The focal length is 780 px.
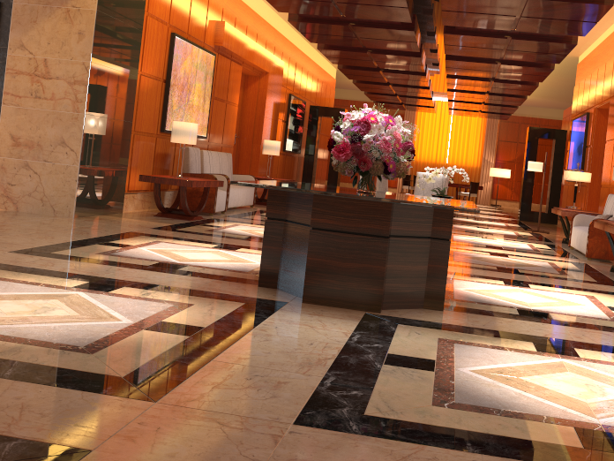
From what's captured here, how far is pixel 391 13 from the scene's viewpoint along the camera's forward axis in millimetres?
11490

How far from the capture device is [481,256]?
9579mm

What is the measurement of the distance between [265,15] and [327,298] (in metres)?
12.3

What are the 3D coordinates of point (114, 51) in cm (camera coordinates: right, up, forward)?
(-233, 216, 942)

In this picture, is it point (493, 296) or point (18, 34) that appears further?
point (18, 34)

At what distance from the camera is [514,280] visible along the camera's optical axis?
755cm

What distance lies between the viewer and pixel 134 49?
9.97m

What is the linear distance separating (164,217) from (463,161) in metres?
23.3

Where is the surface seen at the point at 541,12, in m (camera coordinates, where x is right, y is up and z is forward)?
(3.18, 2.94, 10.28)

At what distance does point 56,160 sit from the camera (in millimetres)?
9044

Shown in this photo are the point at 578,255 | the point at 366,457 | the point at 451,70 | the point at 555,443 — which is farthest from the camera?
the point at 451,70

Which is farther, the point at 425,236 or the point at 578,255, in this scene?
the point at 578,255

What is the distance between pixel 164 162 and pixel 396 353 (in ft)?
27.1

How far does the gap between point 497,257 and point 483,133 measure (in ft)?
75.2

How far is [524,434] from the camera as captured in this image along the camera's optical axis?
2.94 m

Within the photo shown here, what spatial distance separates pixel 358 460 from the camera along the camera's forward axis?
2.53 m

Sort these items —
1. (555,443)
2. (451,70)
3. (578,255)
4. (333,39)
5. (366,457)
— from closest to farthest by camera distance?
1. (366,457)
2. (555,443)
3. (578,255)
4. (333,39)
5. (451,70)

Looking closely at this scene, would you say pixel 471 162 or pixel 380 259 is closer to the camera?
pixel 380 259

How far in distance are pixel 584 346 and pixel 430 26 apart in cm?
1302

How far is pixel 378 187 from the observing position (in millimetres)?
9578

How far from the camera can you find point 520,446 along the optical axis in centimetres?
281

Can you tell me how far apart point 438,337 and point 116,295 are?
1929 mm

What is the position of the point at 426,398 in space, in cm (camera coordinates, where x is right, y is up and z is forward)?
(50, -69, 328)
